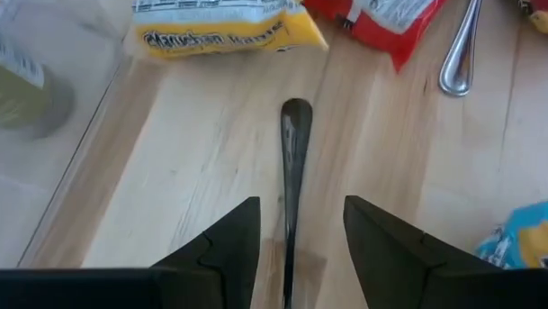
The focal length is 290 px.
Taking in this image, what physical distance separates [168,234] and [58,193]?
0.072 m

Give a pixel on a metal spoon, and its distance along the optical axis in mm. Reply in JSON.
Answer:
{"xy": [459, 48], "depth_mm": 196}

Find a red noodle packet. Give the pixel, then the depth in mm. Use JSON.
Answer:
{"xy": [385, 15], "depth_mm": 177}

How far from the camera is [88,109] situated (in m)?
0.189

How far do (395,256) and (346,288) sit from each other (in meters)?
0.105

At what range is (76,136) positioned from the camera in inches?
7.24

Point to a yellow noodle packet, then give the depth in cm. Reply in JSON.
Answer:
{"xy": [226, 30], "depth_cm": 14.5}

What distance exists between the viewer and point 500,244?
0.421 ft

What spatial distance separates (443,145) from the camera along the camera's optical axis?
18.0 centimetres

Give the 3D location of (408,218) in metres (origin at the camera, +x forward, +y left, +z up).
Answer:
(0.170, -0.079, -0.038)

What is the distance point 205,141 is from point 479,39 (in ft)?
0.654

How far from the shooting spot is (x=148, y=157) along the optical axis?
7.13 inches

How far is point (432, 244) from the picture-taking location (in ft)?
0.221

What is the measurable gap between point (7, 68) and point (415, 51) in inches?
9.17

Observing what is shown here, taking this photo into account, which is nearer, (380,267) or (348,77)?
(380,267)

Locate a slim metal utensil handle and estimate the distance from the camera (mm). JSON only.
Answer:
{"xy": [291, 188], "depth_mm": 173}

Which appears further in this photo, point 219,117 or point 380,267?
point 219,117

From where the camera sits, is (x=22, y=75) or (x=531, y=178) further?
(x=531, y=178)

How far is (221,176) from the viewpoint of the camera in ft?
0.582

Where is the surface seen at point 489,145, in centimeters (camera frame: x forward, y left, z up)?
(18.0, -13.6, 0.6)

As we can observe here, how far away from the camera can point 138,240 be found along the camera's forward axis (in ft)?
0.554
